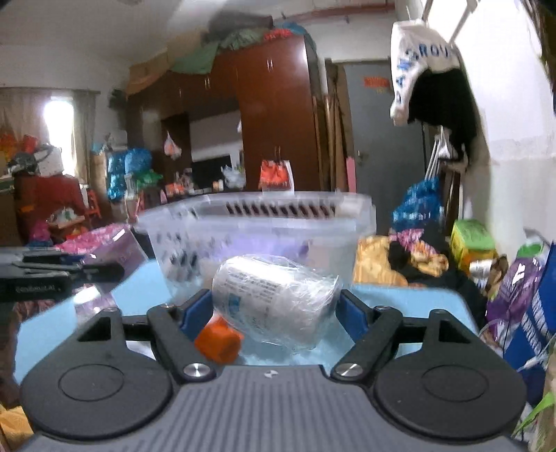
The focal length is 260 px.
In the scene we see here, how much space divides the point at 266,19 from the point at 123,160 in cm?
257.3

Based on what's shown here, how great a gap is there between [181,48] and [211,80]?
806 millimetres

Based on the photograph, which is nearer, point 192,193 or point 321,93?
point 321,93

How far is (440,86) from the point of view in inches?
36.37

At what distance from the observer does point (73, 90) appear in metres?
2.479

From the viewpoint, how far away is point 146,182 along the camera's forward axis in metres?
2.893

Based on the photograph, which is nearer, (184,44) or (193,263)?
(193,263)

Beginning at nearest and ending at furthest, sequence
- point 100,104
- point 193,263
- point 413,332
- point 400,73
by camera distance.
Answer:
point 413,332, point 193,263, point 400,73, point 100,104

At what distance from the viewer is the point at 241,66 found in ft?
7.817

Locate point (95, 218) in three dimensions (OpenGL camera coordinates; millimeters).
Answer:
(-2446, 190, -2917)

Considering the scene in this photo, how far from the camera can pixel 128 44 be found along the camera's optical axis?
2630mm

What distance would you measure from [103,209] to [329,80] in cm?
342.2

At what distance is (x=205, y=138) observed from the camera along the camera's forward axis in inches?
129.08

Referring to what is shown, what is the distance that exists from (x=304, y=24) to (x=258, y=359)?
140.97 inches

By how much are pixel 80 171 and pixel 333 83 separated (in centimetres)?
355.7

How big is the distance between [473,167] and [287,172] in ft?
5.598

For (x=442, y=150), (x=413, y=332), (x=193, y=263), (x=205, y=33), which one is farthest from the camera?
(x=205, y=33)

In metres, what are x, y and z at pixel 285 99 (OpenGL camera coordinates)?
(0.109, 1.315, -2.337)

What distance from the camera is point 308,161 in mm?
2423

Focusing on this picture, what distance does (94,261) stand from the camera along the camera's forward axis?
0.202 m

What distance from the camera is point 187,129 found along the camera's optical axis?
331.8cm

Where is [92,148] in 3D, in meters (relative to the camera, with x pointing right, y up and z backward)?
(-2.693, 1.239, -2.987)

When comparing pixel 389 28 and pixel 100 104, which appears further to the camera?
pixel 100 104
